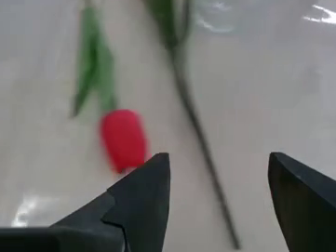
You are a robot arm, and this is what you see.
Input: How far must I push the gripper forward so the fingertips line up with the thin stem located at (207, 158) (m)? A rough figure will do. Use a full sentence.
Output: The remaining forward travel before the fingers are even with the thin stem located at (207, 158) is 0.13 m.
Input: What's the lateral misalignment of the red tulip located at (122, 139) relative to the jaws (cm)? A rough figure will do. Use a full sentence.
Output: Laterally, the red tulip located at (122, 139) lies away from the gripper tips by 6 cm left.
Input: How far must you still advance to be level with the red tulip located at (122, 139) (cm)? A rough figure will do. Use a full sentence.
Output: The axial distance from the jaws to the red tulip located at (122, 139) is 10 cm.
